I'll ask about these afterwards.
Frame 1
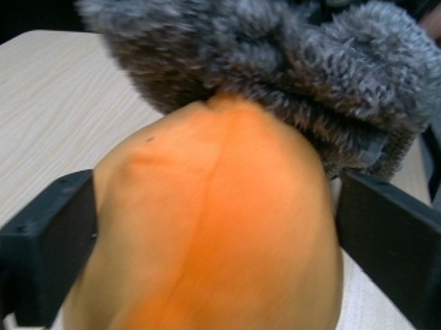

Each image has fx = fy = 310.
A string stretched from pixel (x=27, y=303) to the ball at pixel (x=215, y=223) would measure five centimetres.
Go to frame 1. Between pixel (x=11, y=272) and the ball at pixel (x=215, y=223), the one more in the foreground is pixel (x=11, y=272).
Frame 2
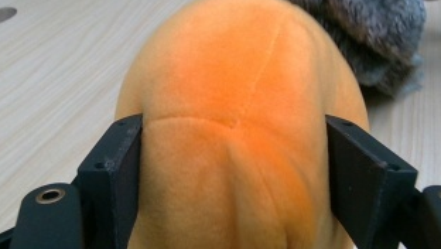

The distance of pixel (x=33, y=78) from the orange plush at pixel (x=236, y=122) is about twenty-six centimetres.
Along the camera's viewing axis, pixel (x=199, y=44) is nine centimetres out.
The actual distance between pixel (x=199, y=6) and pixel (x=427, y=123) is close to twenty centimetres.
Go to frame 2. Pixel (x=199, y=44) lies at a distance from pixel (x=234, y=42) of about one centimetre.
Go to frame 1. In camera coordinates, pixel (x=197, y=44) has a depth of nine centimetres.
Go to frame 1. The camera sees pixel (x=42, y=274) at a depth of six centimetres.
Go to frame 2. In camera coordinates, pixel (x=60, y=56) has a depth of twenty-nine centimetres.
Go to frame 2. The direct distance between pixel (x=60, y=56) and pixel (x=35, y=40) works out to five centimetres.
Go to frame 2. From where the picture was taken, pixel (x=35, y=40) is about thirty-one centimetres away.
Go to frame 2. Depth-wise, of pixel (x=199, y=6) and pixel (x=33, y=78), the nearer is pixel (x=199, y=6).
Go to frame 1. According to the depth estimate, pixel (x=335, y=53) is nine centimetres from the camera.
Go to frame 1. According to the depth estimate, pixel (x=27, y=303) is six centimetres from the camera.
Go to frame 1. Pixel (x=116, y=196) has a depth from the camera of nine centimetres.
